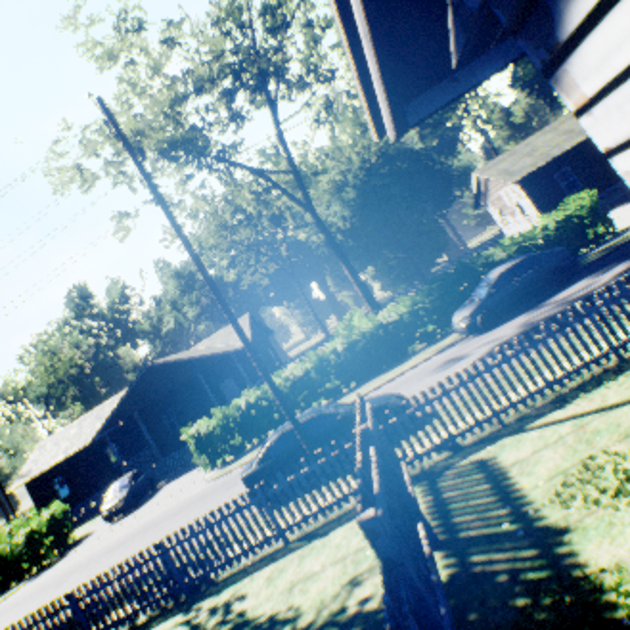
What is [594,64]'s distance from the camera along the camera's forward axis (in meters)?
2.62

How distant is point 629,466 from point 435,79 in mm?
6725

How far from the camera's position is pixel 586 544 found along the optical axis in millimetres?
7718

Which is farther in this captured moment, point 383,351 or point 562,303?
point 383,351

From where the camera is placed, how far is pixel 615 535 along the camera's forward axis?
761cm

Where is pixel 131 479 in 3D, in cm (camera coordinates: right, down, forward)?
(-1046, 917, 3417)

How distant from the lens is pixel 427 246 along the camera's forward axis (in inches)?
2717

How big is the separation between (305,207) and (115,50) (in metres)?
12.4

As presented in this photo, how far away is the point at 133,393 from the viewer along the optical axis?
38.9 meters

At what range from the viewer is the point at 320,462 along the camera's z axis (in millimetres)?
13427

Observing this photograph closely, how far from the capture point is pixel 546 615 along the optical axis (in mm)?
6904

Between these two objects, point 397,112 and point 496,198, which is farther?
point 496,198

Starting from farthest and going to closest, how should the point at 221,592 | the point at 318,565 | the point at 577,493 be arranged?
the point at 221,592
the point at 318,565
the point at 577,493

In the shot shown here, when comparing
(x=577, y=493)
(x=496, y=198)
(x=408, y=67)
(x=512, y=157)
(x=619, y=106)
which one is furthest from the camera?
(x=496, y=198)

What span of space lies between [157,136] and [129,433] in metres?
24.2

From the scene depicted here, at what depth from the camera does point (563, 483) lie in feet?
30.5

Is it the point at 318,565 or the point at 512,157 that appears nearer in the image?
the point at 318,565

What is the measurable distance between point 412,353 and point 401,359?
571 mm

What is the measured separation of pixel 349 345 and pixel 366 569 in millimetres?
19451

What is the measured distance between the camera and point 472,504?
408 inches

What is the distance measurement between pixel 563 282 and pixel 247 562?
16301 mm

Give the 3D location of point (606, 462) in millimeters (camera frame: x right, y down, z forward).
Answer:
(3798, 1918, 9312)

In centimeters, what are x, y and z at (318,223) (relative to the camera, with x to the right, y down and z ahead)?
(3, -489, 3220)
